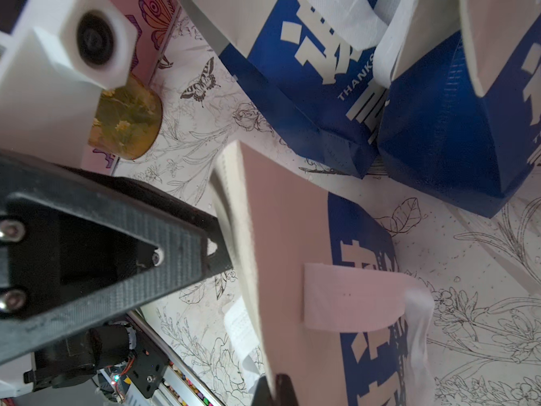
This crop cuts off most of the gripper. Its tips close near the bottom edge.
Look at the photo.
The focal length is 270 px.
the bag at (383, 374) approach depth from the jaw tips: 5 centimeters
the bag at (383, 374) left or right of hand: Right
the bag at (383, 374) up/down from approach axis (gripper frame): 5 centimeters down
